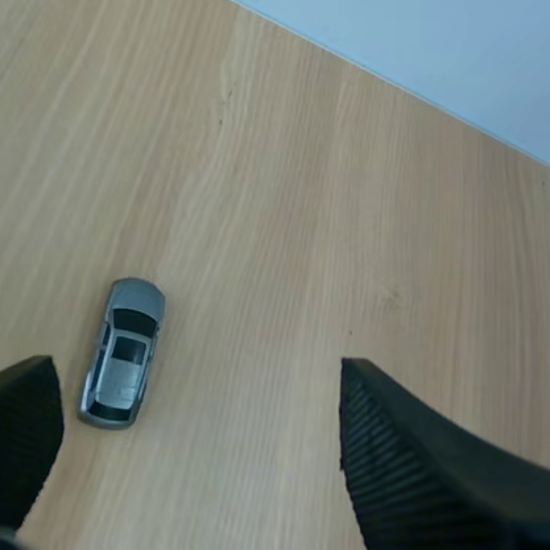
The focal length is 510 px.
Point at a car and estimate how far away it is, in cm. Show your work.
Pixel: (115, 381)
Opposite edges: (103, 428), (143, 280)
Size in the image = √((143 - 103)² + (428 - 280)²) = 153 px
Real size ≈ 6.8 cm
Distance from the camera = focal length · real size / size in the image = 510 · 6.8 / 153 = 22.7 cm
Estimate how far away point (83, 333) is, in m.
0.239
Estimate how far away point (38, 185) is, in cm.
25.3
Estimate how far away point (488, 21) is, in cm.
32.0
